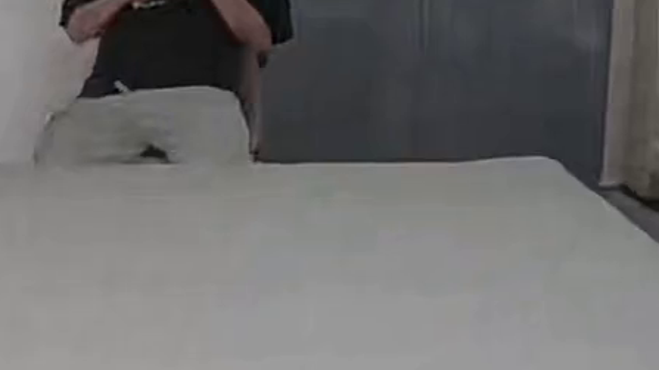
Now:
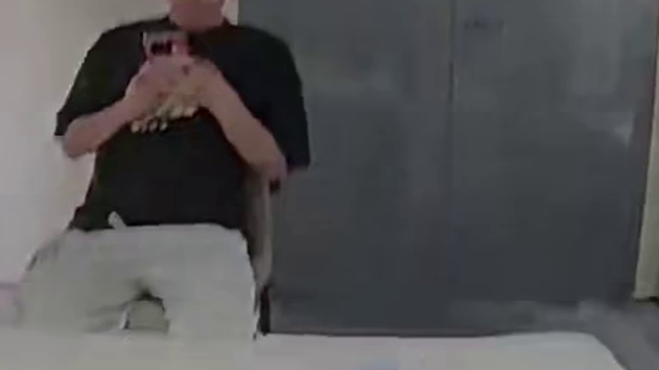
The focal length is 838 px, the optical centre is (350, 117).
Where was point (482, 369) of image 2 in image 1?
[453, 178]
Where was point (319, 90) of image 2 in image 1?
out of view
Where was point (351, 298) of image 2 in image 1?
hidden
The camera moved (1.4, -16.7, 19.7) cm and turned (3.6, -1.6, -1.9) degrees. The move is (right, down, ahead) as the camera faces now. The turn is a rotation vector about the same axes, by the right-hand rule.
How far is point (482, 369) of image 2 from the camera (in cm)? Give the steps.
Match in image 1: (453, 178)
Lens distortion: too large to triangulate
Depth ~ 115.4 cm
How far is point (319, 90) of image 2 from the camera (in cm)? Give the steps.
Match in image 1: out of view, so can't triangulate
Depth ~ 281.2 cm
